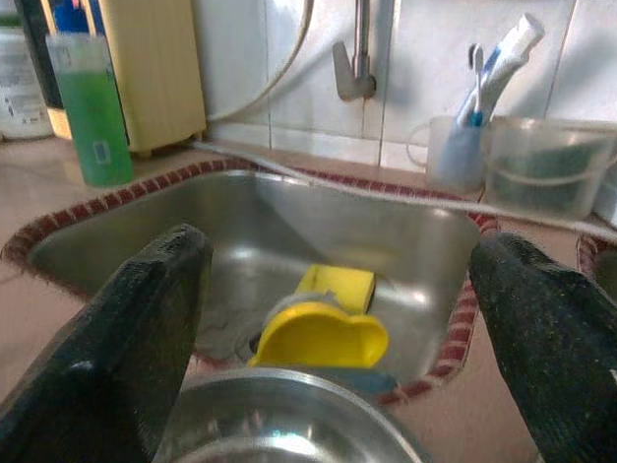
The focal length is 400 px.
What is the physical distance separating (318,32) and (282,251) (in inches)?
12.29

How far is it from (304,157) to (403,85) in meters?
0.178

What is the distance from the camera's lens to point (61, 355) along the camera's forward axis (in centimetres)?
5.6

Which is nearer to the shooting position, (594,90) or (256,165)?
(594,90)

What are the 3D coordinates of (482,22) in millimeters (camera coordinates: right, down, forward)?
(196, -236, 442)

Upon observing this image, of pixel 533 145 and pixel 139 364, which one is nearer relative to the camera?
pixel 139 364

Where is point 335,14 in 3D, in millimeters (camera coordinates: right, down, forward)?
(35, -287, 518)

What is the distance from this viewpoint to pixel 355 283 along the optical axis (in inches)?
20.53

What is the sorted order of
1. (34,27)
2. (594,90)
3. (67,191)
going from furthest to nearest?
(34,27)
(67,191)
(594,90)

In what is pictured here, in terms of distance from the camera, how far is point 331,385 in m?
0.184

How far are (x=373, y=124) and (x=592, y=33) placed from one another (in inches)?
10.04

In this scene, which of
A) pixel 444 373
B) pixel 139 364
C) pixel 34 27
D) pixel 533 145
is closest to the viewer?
pixel 139 364

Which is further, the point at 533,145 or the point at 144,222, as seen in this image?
the point at 144,222

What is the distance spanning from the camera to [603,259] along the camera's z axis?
1.199ft

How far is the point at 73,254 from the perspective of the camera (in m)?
0.420

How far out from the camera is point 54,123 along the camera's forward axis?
25.17 inches

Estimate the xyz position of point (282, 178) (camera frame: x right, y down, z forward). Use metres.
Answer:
(-0.036, -0.074, 0.553)

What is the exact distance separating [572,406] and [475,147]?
0.419m

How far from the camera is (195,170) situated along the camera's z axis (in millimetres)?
565

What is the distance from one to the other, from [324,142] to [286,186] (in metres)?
0.102

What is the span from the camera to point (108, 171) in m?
0.483

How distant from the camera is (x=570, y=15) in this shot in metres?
0.405

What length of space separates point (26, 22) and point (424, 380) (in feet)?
2.362
